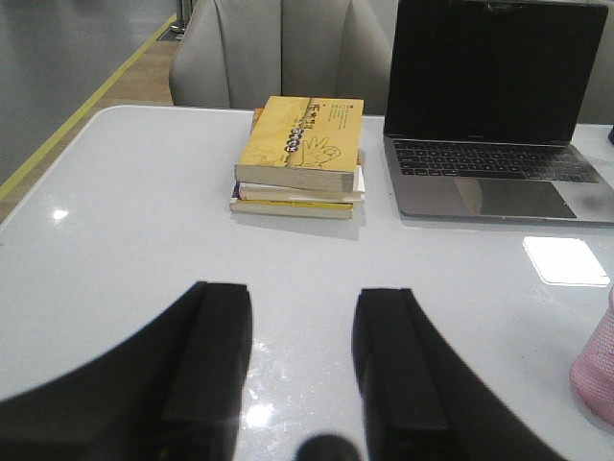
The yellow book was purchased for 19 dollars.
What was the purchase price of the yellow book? The yellow book was purchased for 19 dollars.
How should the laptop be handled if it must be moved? Close the lid gently and lift the laptop from its base with firm support.
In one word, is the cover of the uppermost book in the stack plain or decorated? Decorated
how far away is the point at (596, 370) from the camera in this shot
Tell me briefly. 38 cm or so.
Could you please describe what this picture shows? The picture shows a white table holding a stack of books, an open laptop, a small white square item and a partly visible pink object, with dark gripper fingers in the foreground.
